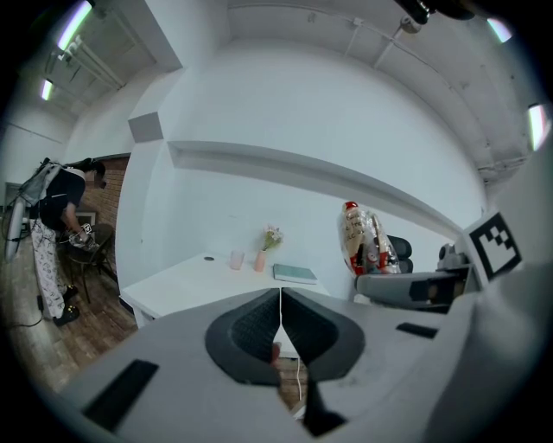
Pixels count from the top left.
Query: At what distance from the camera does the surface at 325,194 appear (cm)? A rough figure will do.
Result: That's 85 cm.
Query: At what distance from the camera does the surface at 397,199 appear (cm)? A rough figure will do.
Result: That's 85 cm.
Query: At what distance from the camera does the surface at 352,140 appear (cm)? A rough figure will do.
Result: That's 70 cm.
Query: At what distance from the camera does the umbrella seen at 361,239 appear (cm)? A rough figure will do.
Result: That's 15 cm.
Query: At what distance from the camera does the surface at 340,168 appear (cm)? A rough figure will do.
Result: That's 72 cm.
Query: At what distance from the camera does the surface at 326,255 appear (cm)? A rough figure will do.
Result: That's 86 cm.
